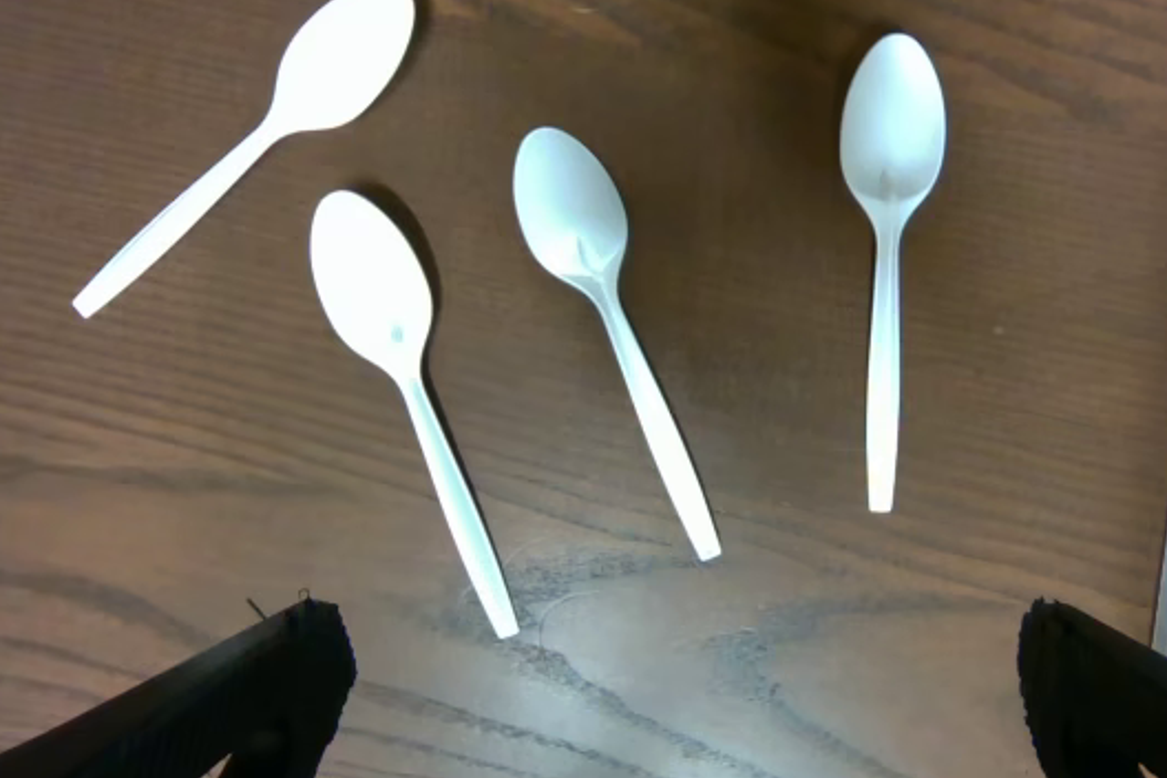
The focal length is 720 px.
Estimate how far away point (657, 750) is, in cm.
26.3
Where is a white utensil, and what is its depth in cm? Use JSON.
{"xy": [348, 45], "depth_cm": 25.4}
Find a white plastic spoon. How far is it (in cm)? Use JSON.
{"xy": [894, 113], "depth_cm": 25.3}
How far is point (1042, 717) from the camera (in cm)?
9.0
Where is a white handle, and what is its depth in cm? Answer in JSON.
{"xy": [451, 487], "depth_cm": 26.2}
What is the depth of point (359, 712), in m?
0.26
